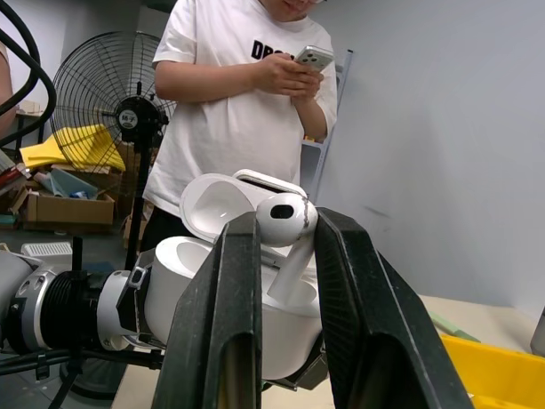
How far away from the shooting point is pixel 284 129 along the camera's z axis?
37.50 inches

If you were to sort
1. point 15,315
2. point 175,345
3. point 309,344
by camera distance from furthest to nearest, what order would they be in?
point 15,315, point 309,344, point 175,345

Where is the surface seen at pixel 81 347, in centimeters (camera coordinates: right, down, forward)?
(-13.6, 10.2, 24.5)

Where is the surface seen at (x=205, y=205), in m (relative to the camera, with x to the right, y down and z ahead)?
(-0.028, 0.000, 0.149)

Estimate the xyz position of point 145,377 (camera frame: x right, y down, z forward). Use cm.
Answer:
(-12.4, 16.9, 33.8)

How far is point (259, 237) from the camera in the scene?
83mm

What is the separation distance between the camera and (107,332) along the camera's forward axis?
0.238 metres

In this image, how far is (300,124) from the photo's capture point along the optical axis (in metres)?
0.989

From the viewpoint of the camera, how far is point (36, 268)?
26.0 centimetres

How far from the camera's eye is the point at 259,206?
10.1 centimetres

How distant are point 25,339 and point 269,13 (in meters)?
0.914

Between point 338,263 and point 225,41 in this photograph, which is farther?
point 225,41

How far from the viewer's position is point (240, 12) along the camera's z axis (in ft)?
2.947

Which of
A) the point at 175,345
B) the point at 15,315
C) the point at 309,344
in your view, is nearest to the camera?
the point at 175,345

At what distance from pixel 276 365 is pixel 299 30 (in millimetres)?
978

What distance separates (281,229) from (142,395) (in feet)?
0.970

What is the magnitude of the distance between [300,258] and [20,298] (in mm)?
235

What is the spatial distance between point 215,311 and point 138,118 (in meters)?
1.175

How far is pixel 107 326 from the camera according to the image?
0.237 m

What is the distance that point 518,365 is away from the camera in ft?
1.427

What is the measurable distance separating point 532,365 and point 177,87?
87.5 cm

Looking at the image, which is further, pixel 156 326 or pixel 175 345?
pixel 156 326

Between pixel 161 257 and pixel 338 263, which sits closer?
pixel 338 263
